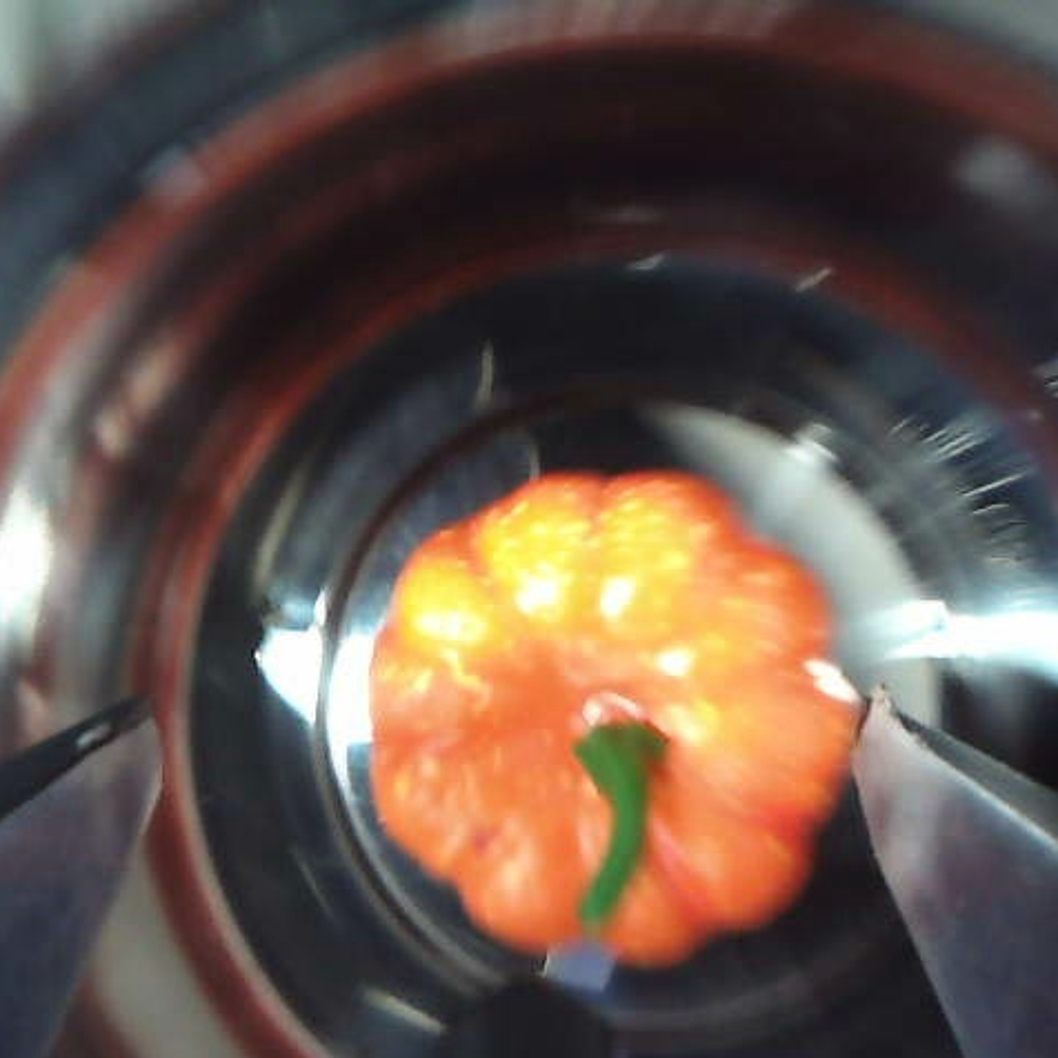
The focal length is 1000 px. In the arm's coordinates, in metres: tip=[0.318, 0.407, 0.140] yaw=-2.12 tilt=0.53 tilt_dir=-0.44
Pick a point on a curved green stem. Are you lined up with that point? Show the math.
Curved green stem: at (621, 770)
Where the gripper would land: (513, 721)
Gap right in the picture: about 0.015 m
Gap up in the picture: about -0.006 m
Picture right, in the arm's axes = (cos(yaw), sin(yaw)) = (cos(-2.12), sin(-2.12)) = (-0.522, -0.853)
Picture up, in the arm's axes = (-sin(yaw), cos(yaw)) = (0.853, -0.522)
Move = gap right * picture right + gap up * picture up = 0.015 * (-0.522, -0.853) + (-0.006) * (0.853, -0.522) = (-0.013, -0.010) m
Goal = tip + move = (0.318, 0.407) + (-0.013, -0.010) = (0.305, 0.397) m
Length of the move = sqrt((-0.013)^2 + (-0.010)^2) = 0.016 m
Lined up (within 0.02 m)? 0.016 < 0.02, so yes
